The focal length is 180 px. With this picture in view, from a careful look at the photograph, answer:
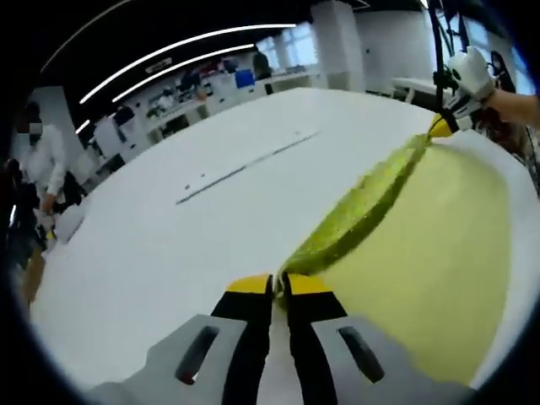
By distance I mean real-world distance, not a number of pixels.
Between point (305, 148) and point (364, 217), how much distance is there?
17.7 cm

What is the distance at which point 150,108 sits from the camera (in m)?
3.660

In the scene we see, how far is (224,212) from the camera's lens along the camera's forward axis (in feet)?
0.698

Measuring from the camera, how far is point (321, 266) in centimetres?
13.2

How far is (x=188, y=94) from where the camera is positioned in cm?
399.9

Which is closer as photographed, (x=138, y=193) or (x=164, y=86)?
(x=138, y=193)

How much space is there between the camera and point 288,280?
4.09 inches

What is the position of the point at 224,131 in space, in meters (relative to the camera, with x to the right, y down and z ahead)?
(-0.157, -0.200, 0.485)

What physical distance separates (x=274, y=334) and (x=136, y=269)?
19.0cm

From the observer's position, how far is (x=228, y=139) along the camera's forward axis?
1.362 ft

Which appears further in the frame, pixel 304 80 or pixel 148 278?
pixel 304 80

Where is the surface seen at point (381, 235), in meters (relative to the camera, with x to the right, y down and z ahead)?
(0.092, 0.032, 0.137)

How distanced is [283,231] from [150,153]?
0.685 meters

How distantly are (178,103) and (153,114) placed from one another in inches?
32.22

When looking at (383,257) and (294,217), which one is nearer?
(383,257)

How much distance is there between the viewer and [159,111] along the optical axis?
380.9 centimetres

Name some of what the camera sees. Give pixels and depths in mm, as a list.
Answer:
- broad white table (169,228): 211 mm
- yellow-green fabric garment (404,244): 125 mm

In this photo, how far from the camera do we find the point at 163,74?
336.9cm
